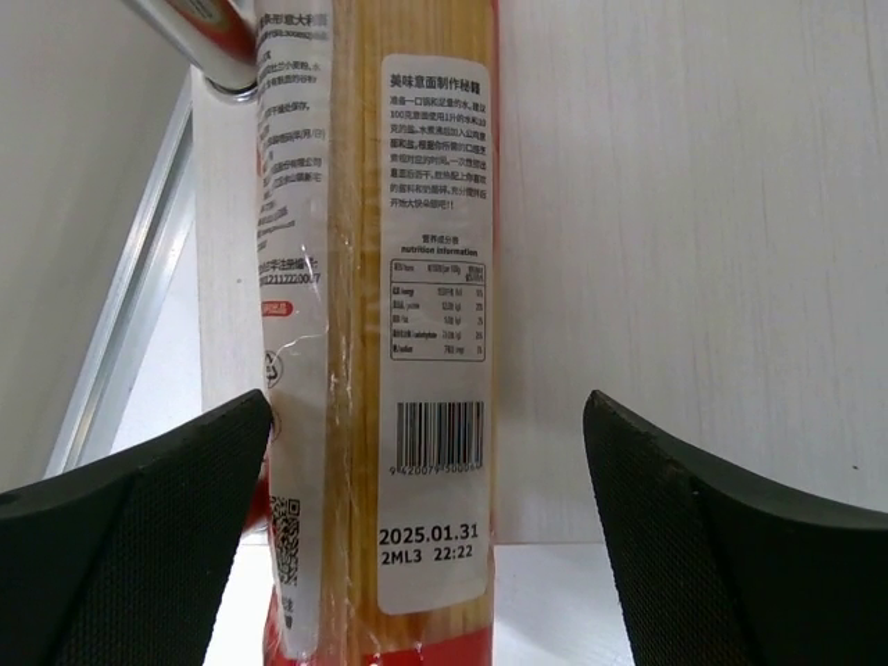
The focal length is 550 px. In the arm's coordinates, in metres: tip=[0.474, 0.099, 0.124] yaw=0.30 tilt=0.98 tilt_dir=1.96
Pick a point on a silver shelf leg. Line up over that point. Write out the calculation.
Silver shelf leg: pixel (208, 49)
Spot straight below the gripper: (421, 398)
Error right in the picture ≈ -0.073 m
Error up in the picture ≈ 0.112 m
Picture right, in the arm's axes = (cos(yaw), sin(yaw)) = (cos(0.30), sin(0.30)) = (0.955, 0.296)
Picture up, in the arm's axes = (-sin(yaw), cos(yaw)) = (-0.296, 0.955)
Move = error right × picture right + error up × picture up = -0.073 × (0.955, 0.296) + 0.112 × (-0.296, 0.955) = (-0.103, 0.085) m
New position = tip + move = (0.474, 0.099) + (-0.103, 0.085) = (0.371, 0.184) m
Length of the move = √((-0.103)² + 0.085²) = 0.134 m
Lined up already (within 0.02 m)? 0.134 ≥ 0.02, so no
